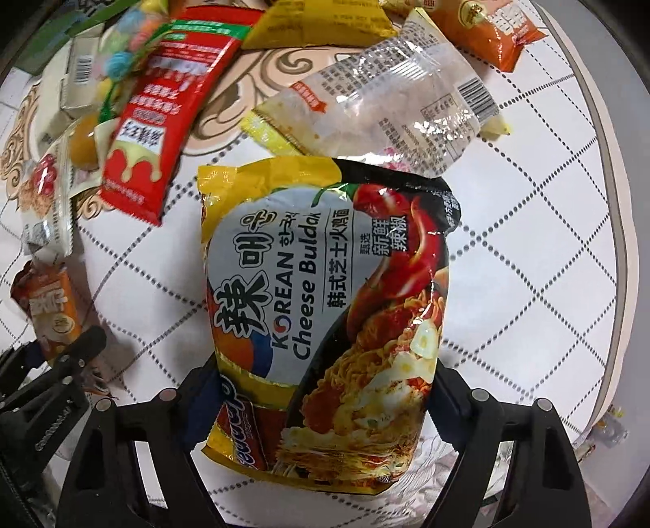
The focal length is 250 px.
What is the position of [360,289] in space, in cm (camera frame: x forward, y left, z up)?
(7.4, -1.1, -0.4)

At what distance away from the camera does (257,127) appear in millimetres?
107

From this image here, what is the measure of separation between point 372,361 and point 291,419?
36mm

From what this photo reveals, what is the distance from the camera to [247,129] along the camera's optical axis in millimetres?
107

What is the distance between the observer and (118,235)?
11.9 centimetres

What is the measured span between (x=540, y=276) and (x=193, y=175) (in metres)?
0.22

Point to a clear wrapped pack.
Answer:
(389, 101)

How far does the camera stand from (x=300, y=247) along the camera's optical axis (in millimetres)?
76

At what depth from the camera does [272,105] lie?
0.10m

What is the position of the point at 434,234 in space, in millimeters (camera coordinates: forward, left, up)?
(72, -34, 12)

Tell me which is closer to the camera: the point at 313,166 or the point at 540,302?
the point at 313,166

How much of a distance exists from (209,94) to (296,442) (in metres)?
0.17

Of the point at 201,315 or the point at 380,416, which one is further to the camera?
the point at 201,315

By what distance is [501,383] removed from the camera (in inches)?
5.18

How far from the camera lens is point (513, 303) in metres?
0.12

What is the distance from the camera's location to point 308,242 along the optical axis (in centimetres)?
7.6

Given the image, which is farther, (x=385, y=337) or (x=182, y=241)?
(x=182, y=241)
